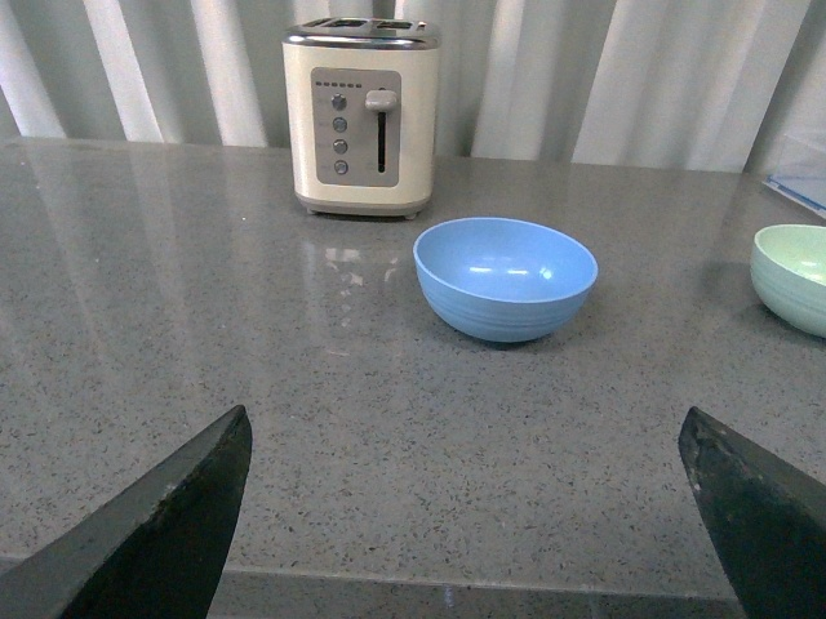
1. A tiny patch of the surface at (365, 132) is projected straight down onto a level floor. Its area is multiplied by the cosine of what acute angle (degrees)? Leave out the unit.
88
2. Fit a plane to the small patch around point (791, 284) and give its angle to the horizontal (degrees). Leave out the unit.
75
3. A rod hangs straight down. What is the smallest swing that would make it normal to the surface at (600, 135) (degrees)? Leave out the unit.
87
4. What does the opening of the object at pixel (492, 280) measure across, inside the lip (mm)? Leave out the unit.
133
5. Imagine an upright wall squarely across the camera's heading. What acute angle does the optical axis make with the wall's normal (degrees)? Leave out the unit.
32
